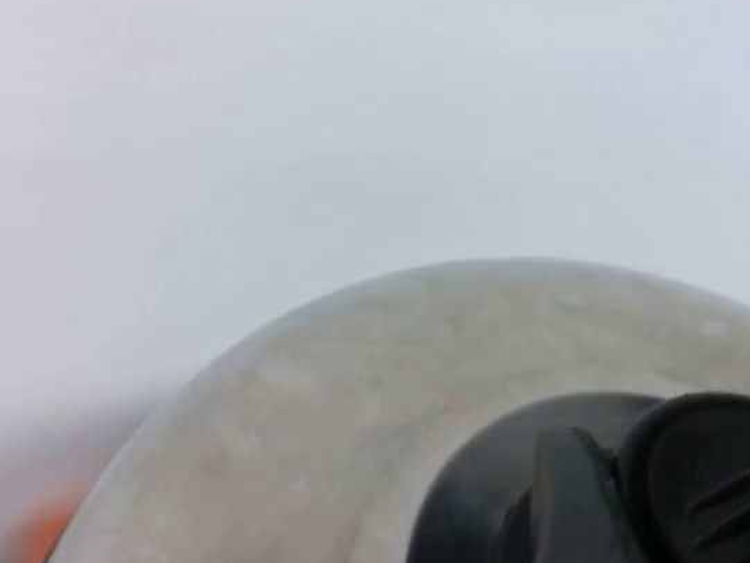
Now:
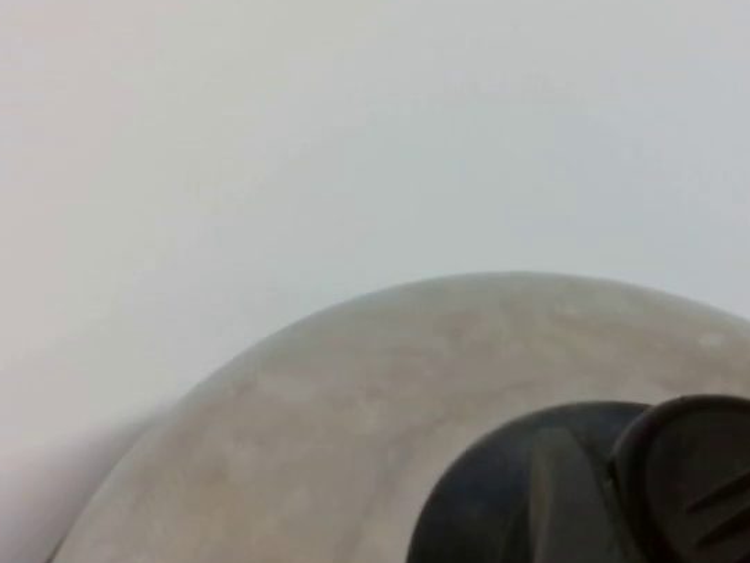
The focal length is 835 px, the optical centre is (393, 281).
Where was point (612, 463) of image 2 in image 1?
on the gripper
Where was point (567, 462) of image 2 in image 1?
on the gripper
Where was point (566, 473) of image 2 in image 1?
on the gripper
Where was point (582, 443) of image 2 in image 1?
on the gripper
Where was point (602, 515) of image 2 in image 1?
on the gripper
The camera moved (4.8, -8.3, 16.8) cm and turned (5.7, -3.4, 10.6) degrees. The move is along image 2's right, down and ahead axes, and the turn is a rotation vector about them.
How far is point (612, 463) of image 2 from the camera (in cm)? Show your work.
Match in image 1: it moves with the camera, so can't triangulate
Depth ~ 9.9 cm
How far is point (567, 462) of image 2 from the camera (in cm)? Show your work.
Match in image 1: it moves with the camera, so can't triangulate
Depth ~ 9.9 cm
